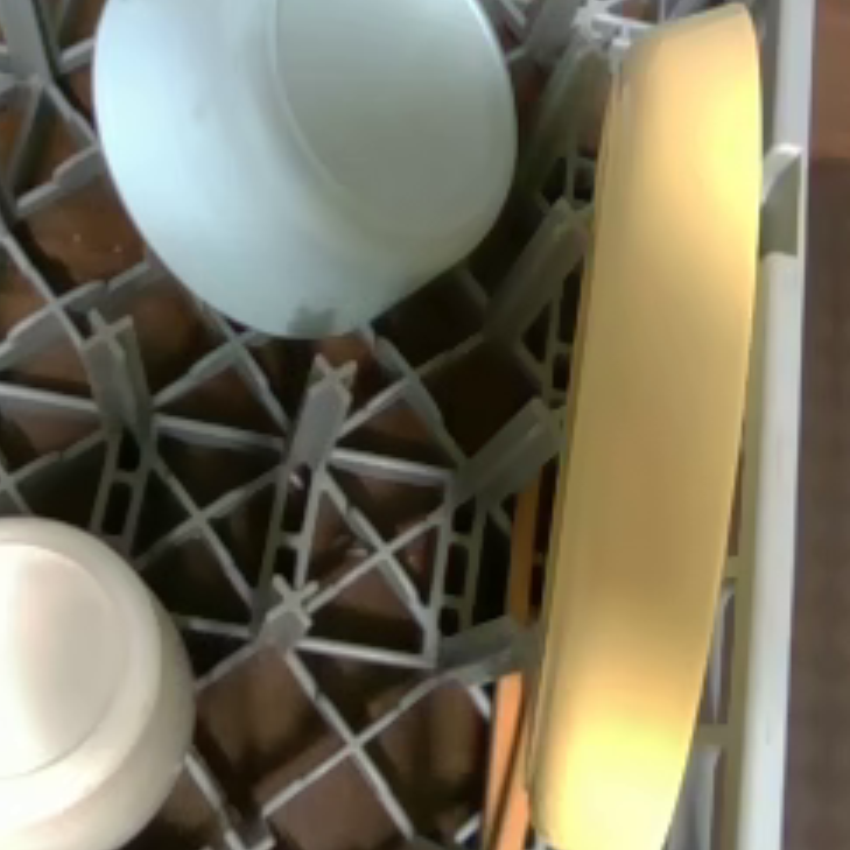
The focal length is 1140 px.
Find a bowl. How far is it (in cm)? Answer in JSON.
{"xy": [306, 106], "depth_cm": 26.2}
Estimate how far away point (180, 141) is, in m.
0.27
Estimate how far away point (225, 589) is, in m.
0.33
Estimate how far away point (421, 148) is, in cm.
28.5
